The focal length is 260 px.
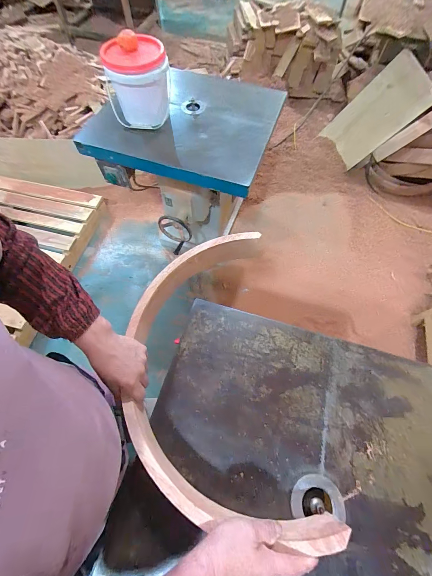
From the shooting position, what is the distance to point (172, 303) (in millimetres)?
1517

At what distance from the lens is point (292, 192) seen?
75.93 inches

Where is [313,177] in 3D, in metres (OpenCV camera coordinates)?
(0.731, -0.833, 1.929)

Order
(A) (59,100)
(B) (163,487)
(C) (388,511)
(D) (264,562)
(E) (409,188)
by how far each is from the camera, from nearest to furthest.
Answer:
1. (D) (264,562)
2. (B) (163,487)
3. (C) (388,511)
4. (A) (59,100)
5. (E) (409,188)

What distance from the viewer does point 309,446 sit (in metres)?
0.49

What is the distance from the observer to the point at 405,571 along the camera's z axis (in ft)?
1.36

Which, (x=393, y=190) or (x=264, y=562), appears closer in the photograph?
(x=264, y=562)

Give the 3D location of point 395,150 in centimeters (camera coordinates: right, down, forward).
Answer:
(128.4, -98.0, 182.8)

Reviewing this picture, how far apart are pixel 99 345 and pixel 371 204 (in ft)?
7.08

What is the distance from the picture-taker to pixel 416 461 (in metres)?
0.48

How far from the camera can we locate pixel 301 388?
0.54 m

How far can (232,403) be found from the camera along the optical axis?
1.723ft

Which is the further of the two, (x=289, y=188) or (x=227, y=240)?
(x=289, y=188)

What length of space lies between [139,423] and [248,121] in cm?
108.4

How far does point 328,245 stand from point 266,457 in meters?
1.54

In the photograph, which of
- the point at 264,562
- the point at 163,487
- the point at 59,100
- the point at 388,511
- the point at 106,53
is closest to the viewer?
the point at 264,562

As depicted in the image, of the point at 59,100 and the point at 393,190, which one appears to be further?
the point at 393,190

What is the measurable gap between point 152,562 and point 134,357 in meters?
0.33

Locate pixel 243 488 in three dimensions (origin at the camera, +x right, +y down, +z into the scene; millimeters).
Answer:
(49, 361, 462)

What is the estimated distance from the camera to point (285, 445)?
0.49 meters

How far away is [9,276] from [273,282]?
4.546 ft

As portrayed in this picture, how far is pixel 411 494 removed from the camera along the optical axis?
46.0 centimetres

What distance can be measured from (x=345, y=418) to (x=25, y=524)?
52.4 centimetres
